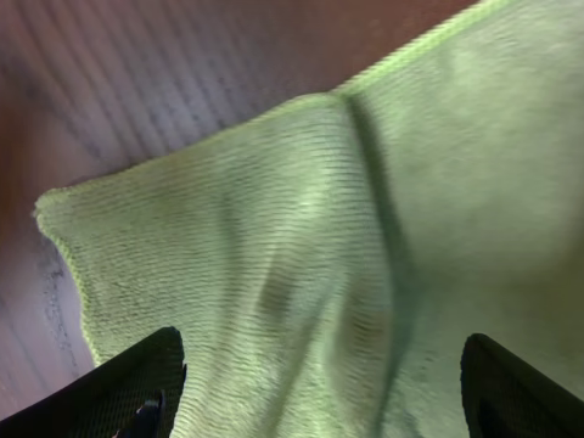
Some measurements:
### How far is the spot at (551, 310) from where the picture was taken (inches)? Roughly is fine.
Roughly 5 in.

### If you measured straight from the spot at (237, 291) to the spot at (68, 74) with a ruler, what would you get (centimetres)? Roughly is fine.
The distance is about 10 cm.

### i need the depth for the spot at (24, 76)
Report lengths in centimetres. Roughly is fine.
Its depth is about 15 cm.

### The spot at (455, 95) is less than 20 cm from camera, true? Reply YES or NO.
YES

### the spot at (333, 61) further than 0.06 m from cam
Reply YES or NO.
YES

